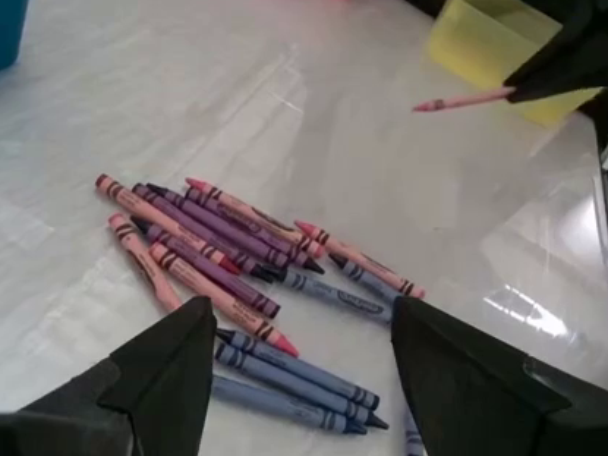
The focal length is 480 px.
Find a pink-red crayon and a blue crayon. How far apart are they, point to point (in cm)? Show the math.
Pink-red crayon: at (132, 203), depth ≈ 24.9 cm
Blue crayon: at (282, 406), depth ≈ 21.3 cm
Difference in the image plane ≈ 12.1 cm
Depth difference = 24.9 - 21.3 = 3.6 cm
Total distance = √(difference in the image plane² + depth difference²) = √(12.1² + 3.6²) = 12.6 cm
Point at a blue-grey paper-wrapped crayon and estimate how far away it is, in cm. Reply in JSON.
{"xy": [243, 362], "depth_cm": 21.6}
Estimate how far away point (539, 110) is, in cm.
52.5
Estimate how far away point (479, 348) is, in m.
0.077
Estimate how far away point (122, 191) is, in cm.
25.0
